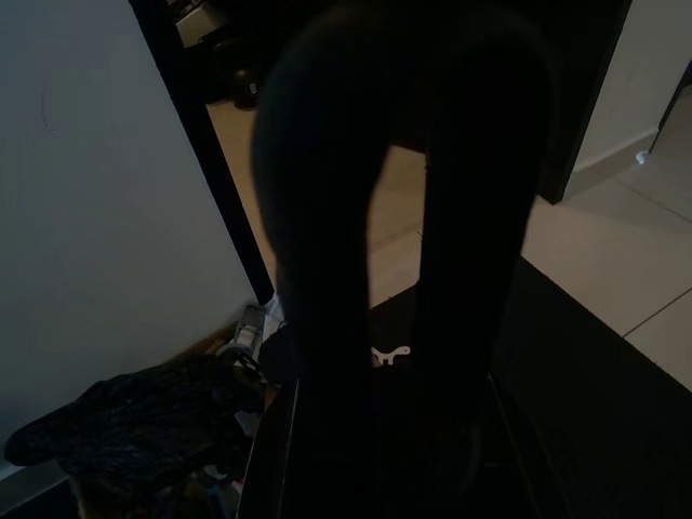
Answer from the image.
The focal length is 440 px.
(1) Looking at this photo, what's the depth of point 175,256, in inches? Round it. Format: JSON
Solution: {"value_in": 24}
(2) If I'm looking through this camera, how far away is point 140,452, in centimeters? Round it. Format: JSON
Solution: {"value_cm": 56}
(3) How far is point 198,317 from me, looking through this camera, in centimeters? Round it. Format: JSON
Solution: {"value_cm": 69}
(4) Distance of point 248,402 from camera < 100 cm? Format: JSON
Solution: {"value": true}
